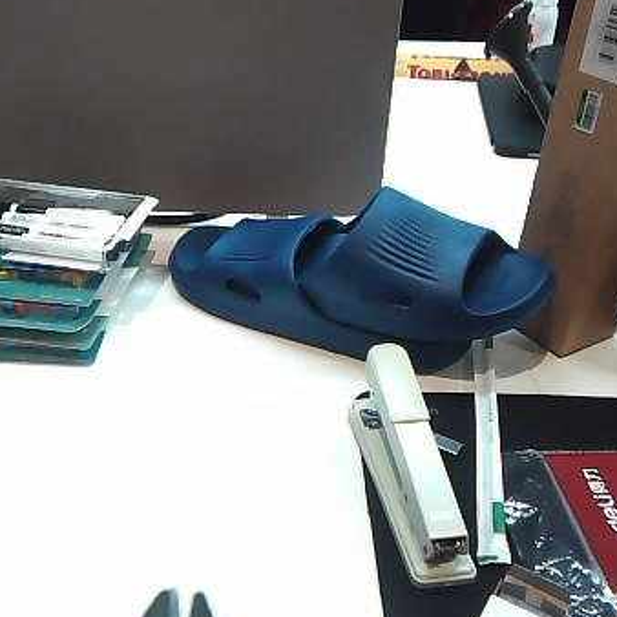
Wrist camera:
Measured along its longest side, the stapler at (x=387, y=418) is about 150 mm.
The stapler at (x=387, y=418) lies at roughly 519 mm from the camera.
